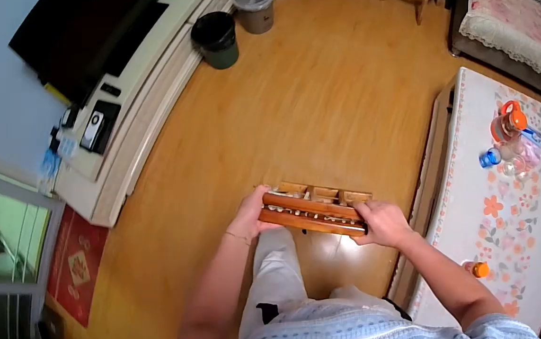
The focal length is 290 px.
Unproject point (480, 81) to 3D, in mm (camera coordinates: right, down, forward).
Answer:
(920, -378, 993)

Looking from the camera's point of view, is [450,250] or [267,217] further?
[450,250]

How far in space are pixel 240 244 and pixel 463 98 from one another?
1074 mm

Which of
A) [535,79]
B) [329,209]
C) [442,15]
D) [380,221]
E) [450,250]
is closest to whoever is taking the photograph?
[380,221]

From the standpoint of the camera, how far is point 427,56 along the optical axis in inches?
59.52

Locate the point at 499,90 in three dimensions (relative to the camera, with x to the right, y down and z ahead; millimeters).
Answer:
(1039, -342, 988)

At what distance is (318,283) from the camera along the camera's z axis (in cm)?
129.8

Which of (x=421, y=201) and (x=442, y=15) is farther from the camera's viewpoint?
(x=442, y=15)

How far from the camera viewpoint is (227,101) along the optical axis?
160.2 centimetres

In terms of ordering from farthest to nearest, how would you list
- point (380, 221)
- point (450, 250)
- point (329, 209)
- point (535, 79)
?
1. point (535, 79)
2. point (450, 250)
3. point (329, 209)
4. point (380, 221)

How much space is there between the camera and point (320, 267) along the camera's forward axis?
130.2cm

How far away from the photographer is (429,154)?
50.17 inches

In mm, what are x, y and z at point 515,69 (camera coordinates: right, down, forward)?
(1438, -571, 1189)

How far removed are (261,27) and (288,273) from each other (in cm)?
136.9

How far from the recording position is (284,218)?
62.1cm

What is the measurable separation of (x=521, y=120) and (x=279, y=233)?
3.692ft

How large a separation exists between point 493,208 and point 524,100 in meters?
0.61

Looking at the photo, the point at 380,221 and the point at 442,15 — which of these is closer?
the point at 380,221

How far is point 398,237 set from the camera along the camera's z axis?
0.52 meters

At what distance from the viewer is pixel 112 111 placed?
3.917ft

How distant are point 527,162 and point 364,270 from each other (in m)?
0.90

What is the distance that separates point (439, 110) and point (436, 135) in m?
0.17

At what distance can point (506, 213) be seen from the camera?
871 millimetres
